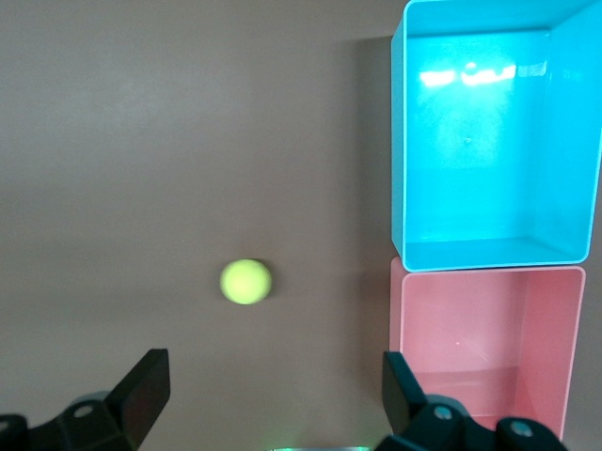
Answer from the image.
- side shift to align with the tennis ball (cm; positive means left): 7
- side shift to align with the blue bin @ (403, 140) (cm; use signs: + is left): -13
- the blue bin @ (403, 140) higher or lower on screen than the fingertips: higher
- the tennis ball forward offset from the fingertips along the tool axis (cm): 36
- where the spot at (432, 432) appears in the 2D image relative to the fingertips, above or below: below
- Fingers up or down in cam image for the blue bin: up
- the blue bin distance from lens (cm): 43
